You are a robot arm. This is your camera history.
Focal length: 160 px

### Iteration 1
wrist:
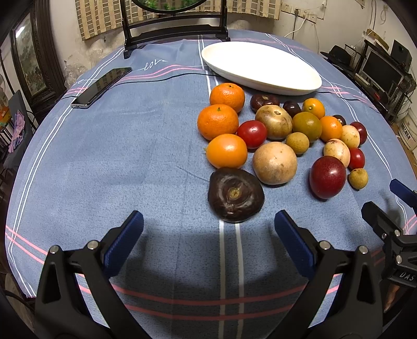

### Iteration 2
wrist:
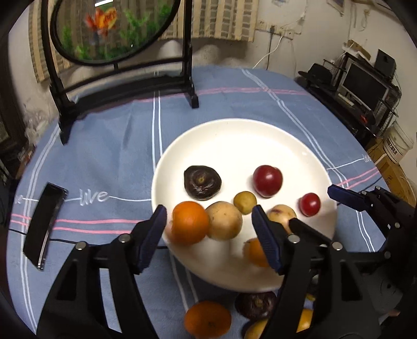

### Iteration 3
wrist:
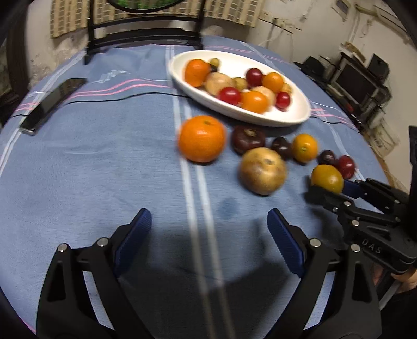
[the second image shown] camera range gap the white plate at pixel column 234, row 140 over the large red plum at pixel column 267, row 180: 0.076 m
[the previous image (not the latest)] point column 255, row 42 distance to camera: 0.803 m
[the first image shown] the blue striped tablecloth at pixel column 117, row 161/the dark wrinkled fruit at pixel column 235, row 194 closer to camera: the dark wrinkled fruit
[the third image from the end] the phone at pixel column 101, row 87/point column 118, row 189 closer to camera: point column 118, row 189
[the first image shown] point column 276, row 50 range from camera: 0.313 m
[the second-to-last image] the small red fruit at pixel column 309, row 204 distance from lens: 0.175 m
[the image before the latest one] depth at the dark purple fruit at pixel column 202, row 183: 0.191 m
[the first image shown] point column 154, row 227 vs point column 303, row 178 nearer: point column 154, row 227
